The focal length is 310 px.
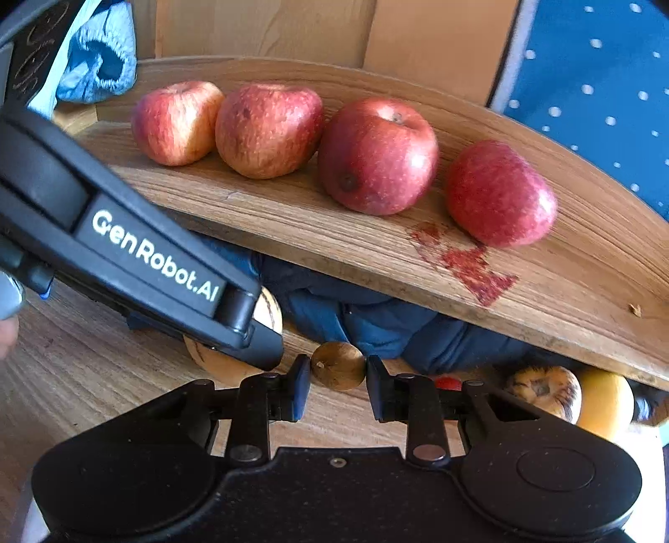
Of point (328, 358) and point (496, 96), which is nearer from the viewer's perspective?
point (328, 358)

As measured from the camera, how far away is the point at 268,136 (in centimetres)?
14.4

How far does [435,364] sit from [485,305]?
0.175 ft

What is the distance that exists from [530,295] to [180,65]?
30.2 centimetres

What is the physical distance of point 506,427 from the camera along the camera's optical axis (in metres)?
0.06

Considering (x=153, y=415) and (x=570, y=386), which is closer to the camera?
(x=153, y=415)

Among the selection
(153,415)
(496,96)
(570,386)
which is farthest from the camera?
(496,96)

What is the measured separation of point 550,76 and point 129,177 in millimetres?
285

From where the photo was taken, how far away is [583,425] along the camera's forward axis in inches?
5.34

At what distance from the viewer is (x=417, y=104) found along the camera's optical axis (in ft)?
0.55

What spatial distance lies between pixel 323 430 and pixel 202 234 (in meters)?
0.12

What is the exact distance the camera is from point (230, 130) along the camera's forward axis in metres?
0.15

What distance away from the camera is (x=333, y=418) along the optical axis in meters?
0.16

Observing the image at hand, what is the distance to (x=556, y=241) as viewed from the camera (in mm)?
190

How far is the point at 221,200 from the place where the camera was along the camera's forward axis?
0.16 m

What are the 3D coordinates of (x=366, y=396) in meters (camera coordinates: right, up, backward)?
(0.015, -0.061, -0.167)

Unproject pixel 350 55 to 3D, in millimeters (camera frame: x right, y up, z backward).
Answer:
(8, 160, -172)

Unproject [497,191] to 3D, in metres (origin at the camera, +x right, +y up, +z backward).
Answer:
(0.080, 0.048, -0.138)

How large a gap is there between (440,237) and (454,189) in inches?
1.12

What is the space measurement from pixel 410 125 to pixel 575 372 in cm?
17.6

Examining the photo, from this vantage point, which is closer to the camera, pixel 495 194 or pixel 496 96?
pixel 495 194

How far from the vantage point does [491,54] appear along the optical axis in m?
0.14

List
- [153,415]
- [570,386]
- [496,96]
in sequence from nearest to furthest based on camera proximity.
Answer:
[153,415], [570,386], [496,96]
